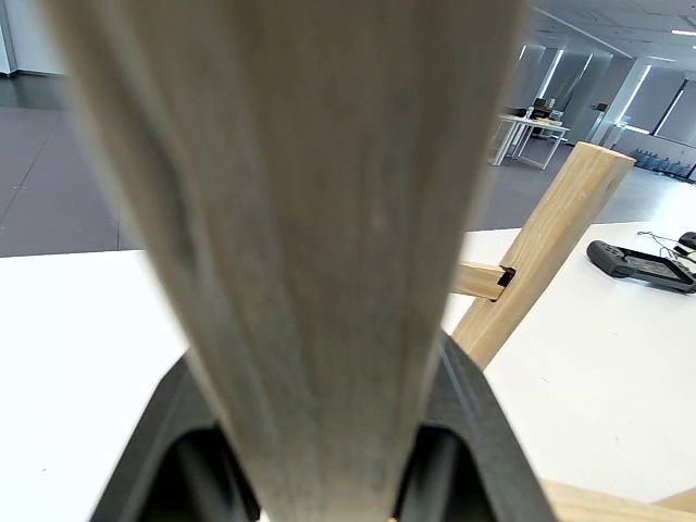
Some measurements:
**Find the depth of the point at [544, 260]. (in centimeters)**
16.1 cm.

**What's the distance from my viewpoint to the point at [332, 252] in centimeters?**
4.8 cm.

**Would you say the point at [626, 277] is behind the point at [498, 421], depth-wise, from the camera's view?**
Yep.

